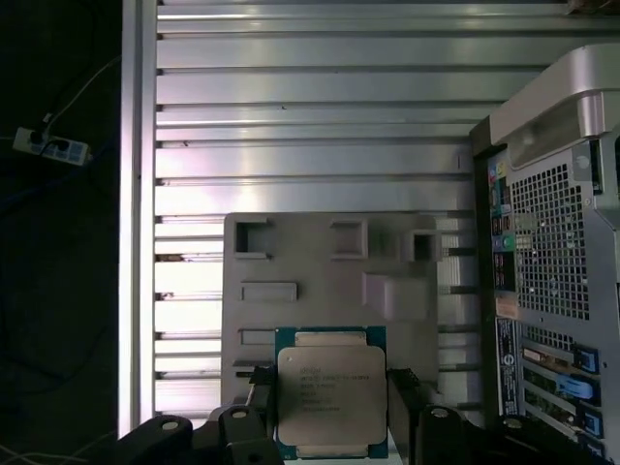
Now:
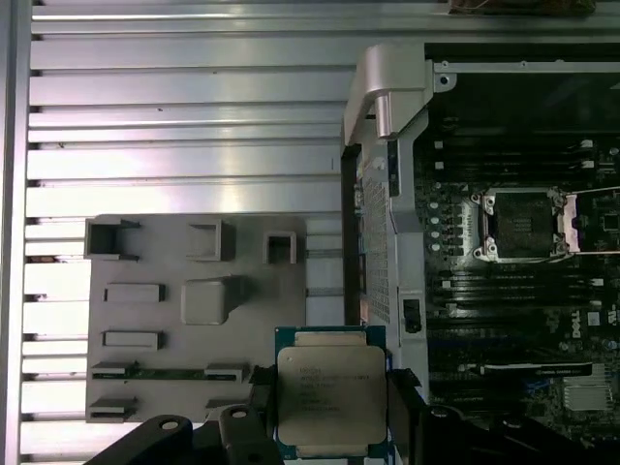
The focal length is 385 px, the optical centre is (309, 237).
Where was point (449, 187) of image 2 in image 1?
hidden
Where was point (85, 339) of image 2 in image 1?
[218, 338]
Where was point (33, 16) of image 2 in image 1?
[158, 16]
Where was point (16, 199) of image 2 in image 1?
[145, 197]
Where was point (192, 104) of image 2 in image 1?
[317, 102]
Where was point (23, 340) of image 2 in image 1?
[155, 339]
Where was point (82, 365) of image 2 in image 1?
[215, 364]
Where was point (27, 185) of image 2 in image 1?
[155, 183]
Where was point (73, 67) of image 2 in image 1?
[197, 65]
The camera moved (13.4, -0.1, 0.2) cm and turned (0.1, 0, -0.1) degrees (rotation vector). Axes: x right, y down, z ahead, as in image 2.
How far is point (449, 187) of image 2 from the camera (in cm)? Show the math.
In image 1: hidden, so can't triangulate
Estimated depth ≈ 38.4 cm
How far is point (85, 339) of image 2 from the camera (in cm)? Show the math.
In image 1: (218, 338)
Lens distortion: small
With the camera's turn undone = (218, 338) rotated by (-0.1, 0, 0.1) degrees = (218, 339)
Disparity in x = 218 - 85 = 133 px
Pixels from centre = 218 - 309 = -91 px
Depth = (focal length * move right - pixels from centre * move ahead) / disparity = (385 * 13.4 - (-91) * 0.2) / 133 = (5159 - (-18.2)) / 133 = 5177.2 / 133 = 38.9 cm
